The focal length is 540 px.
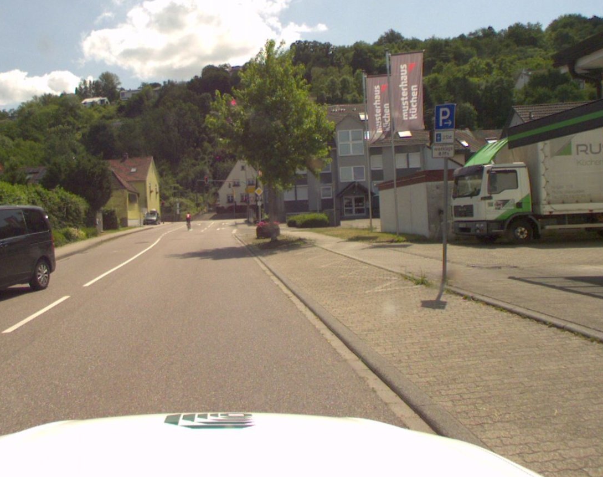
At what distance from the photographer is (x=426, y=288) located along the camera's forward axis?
31.1 ft

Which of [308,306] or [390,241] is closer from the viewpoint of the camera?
[308,306]

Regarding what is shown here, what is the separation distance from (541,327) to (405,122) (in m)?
16.0

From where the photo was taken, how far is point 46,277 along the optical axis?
36.2 ft

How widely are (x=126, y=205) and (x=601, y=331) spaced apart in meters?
60.4

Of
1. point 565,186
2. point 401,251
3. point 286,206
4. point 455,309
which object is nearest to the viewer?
point 455,309

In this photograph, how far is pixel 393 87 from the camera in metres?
21.3

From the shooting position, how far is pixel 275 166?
855 inches

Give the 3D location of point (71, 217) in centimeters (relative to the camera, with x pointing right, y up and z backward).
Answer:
(-1467, 127, -3184)

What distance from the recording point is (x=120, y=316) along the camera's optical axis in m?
7.65

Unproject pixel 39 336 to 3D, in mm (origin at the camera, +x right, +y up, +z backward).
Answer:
(-3316, -1226, -6311)

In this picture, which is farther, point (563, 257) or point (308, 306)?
point (563, 257)

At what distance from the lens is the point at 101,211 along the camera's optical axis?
140 ft

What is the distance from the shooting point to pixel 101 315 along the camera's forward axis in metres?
7.74

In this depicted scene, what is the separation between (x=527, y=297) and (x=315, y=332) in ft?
9.85

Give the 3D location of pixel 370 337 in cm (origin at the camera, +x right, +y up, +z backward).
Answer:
(70, -109, -639)

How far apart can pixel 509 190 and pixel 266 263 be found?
26.2 feet

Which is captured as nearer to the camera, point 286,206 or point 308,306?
point 308,306

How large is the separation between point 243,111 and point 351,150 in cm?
3373

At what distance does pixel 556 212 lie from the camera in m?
18.1

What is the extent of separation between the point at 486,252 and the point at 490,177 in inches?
138

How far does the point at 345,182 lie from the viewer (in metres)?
55.7

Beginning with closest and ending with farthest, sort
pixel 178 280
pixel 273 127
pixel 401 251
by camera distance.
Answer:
pixel 178 280, pixel 401 251, pixel 273 127
